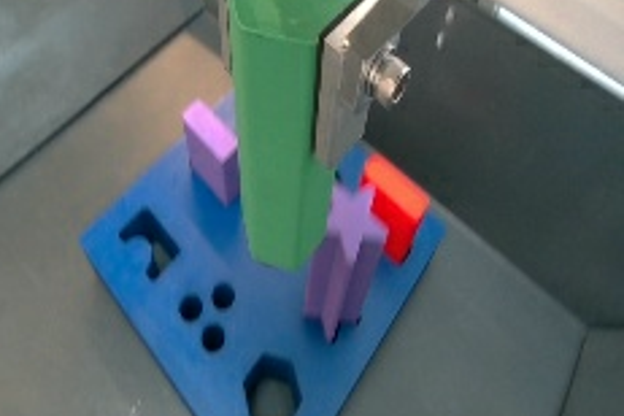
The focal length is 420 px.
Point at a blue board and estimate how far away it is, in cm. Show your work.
Pixel: (220, 322)
Endpoints: (100, 217), (360, 373)
Apparent span = √((360 - 100)² + (373 - 217)²) = 303 px
Physical span ≈ 23.9 cm
Distance from the camera = focal length × physical span / apparent span = 420 × 23.9 / 303 = 33.1 cm
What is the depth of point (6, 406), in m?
0.349
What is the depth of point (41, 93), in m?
0.466
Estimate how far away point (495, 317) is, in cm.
38.9
